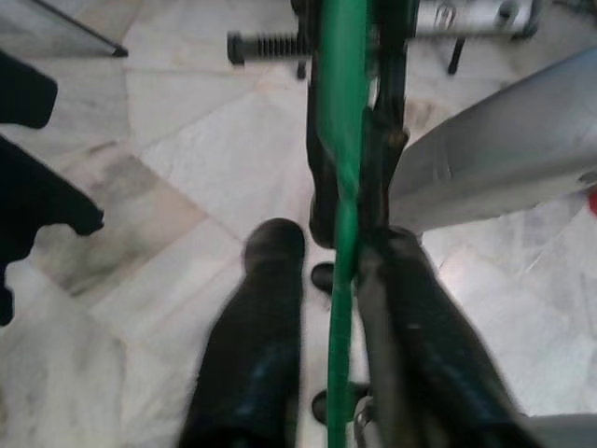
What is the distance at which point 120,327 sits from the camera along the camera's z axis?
28.99 inches

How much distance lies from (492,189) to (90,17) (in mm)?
1090

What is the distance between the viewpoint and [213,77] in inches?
36.41

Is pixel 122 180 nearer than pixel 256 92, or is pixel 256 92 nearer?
pixel 122 180

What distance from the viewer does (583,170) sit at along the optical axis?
0.23 metres

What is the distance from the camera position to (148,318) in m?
0.74

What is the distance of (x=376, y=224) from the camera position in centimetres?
9.6

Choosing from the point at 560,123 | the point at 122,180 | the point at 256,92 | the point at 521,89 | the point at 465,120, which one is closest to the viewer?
the point at 560,123

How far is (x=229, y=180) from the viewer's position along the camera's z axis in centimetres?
85.0

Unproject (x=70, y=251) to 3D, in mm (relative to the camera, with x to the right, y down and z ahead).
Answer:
(-482, 50, 776)

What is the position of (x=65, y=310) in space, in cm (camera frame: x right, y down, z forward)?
(-46.8, 16.5, 73.8)

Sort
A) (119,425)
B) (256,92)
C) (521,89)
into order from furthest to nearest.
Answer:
(256,92)
(119,425)
(521,89)

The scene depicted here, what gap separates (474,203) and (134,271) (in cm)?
68.9

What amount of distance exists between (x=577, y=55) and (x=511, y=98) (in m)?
0.04

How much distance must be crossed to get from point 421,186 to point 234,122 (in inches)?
26.71

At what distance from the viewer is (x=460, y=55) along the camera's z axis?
3.341ft

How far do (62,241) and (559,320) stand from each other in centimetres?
110.1

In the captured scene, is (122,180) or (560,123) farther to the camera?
(122,180)

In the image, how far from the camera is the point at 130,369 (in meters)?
0.72

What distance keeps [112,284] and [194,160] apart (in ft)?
1.05

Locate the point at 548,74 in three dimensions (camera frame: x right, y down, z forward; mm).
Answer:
(155, -96, 230)

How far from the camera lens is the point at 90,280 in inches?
29.92
